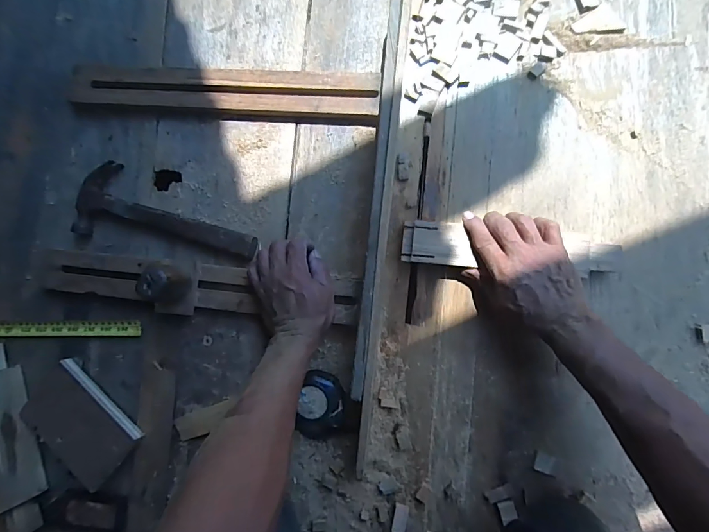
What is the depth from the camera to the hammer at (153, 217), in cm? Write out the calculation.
Edges: (76, 211), (257, 237)
Actual size across the line of sight ≈ 25.2 cm
Size in pixels = √((257 - 76)² + (237 - 211)²) = 183 px
Focal length ≈ 380 px
Depth = focal length · actual size / size in pixels = 380 · 25.2 / 183 = 52.3 cm
